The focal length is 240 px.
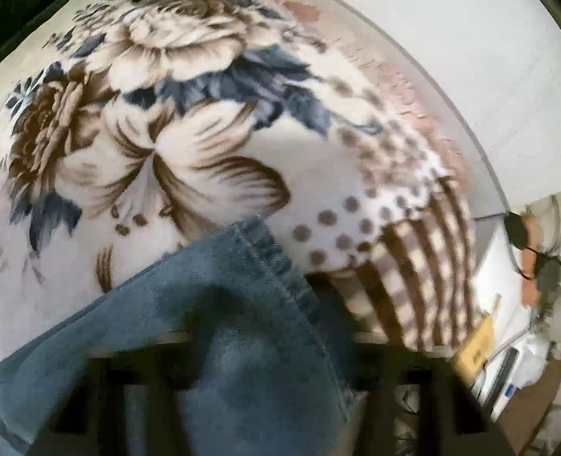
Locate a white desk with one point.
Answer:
[502,316]

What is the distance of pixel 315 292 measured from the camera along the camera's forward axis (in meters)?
0.15

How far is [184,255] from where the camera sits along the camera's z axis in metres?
0.14

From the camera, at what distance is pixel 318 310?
143mm

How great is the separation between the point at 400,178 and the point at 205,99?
0.572ft

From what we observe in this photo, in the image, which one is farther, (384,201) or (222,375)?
(384,201)

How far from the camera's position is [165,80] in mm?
159

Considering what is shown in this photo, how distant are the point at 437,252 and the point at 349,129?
5.33 inches

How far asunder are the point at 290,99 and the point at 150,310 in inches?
7.40

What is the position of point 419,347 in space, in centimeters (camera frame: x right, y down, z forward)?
(14.4, 12.3, 18.9)

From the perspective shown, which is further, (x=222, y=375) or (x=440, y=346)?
(x=440, y=346)

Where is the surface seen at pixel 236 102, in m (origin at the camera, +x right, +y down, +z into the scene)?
(-0.034, -0.100, 0.165)

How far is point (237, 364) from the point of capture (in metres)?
0.12

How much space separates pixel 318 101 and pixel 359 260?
134 millimetres

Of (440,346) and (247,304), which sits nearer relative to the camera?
(247,304)

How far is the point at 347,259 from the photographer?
16.2 centimetres

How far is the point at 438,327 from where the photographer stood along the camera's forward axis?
0.20m

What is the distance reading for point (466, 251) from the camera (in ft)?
0.64

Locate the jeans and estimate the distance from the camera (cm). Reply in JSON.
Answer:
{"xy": [242, 339], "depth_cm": 13.0}
